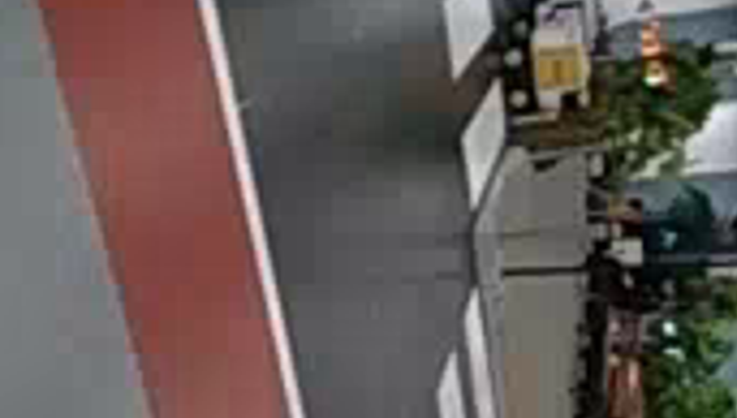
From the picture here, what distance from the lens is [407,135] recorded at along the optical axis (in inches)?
200.45

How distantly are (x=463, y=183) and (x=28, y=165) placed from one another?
4.711 metres

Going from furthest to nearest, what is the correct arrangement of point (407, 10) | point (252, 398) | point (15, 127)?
point (407, 10), point (252, 398), point (15, 127)

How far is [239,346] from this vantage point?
9.372 feet

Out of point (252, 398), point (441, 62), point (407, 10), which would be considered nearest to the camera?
point (252, 398)

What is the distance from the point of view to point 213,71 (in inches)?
112.22

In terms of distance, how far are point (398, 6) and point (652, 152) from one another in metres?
4.426

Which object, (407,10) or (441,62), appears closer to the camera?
(407,10)

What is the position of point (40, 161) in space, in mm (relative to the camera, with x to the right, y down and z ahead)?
(-713, -105, 1954)

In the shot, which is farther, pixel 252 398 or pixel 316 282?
pixel 316 282

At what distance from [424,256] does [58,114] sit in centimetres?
336.4

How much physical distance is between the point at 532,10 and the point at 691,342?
3.944 m

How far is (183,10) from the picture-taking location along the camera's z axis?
2.692 meters

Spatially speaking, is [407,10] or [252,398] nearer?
[252,398]

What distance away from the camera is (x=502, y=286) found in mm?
7116

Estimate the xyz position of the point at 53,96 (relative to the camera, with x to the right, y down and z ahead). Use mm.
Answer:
(-707, -254, 2026)

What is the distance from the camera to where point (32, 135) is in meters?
1.929

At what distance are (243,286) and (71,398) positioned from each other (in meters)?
0.993

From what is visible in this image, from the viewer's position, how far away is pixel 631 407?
1010.3 centimetres

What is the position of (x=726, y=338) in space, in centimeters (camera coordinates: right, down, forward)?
(372.2, 138.8, 1059.6)

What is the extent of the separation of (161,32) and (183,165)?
1.229ft

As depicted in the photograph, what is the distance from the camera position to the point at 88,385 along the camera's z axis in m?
2.043

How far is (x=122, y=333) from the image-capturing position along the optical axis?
221.5 cm
